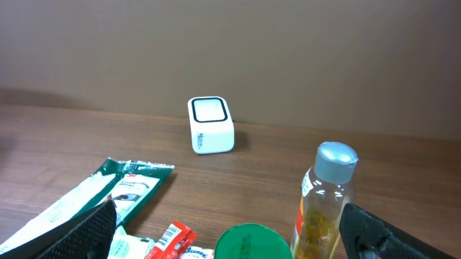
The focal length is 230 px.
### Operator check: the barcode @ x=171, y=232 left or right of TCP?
Left

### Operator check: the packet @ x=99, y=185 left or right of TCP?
Left

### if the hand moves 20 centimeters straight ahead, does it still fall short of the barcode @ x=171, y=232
No

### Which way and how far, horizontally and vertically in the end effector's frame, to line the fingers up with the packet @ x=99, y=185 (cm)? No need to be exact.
21 centimeters left and 17 centimeters down

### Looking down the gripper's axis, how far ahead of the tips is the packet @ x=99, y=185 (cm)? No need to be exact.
23 centimeters

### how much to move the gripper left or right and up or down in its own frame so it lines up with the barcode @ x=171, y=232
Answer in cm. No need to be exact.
6 centimeters left and 14 centimeters down

